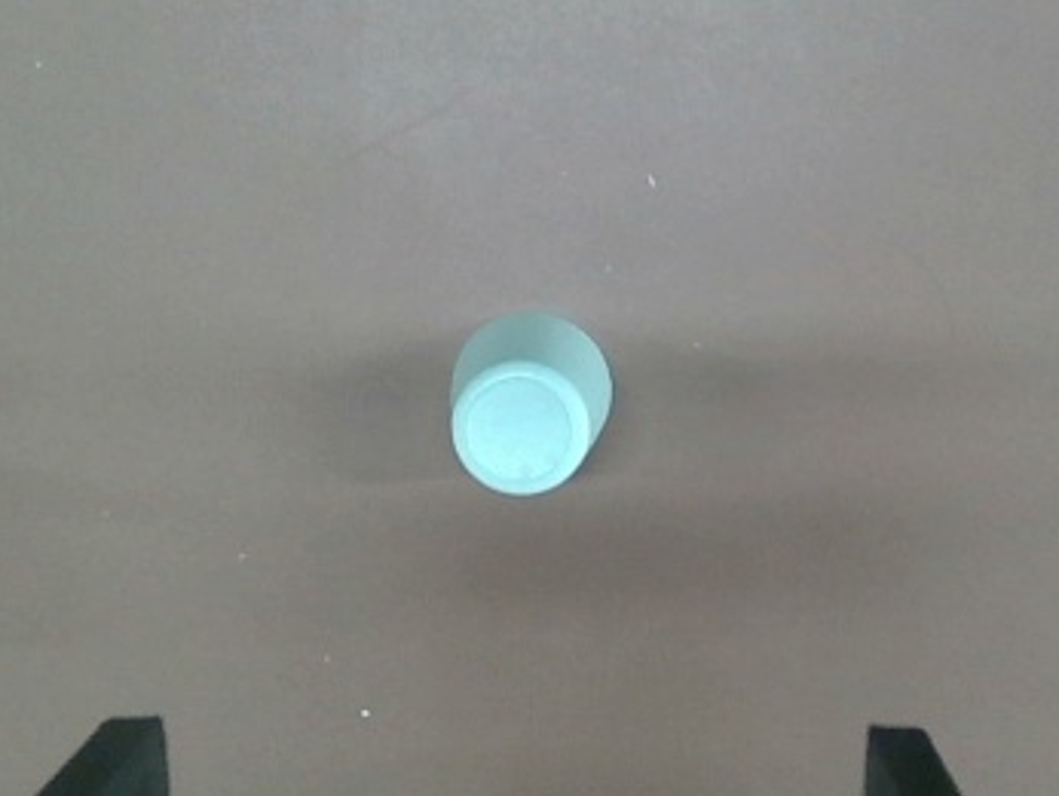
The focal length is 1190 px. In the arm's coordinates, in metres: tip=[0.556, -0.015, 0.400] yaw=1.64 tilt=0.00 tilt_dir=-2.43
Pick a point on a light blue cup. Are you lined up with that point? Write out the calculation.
Light blue cup: pixel (527, 381)
Going straight down, the gripper lands at: (575, 377)
Offset right in the image ~ -0.019 m
Offset up in the image ~ 0.001 m
Image right, in the arm's axes = (cos(yaw), sin(yaw)) = (cos(1.64), sin(1.64)) = (-0.069, 0.998)
Image up, in the arm's axes = (-sin(yaw), cos(yaw)) = (-0.998, -0.069)
Move = offset right * image right + offset up * image up = -0.019 * (-0.069, 0.998) + 0.001 * (-0.998, -0.069) = (0.000, -0.019) m
Goal = tip + move = (0.556, -0.015) + (0.000, -0.019) = (0.556, -0.034) m
Distance to move = sqrt(0.000**2 + (-0.019)**2) = 0.019 m
Lined up (within 0.02 m)? 0.019 < 0.02, so yes
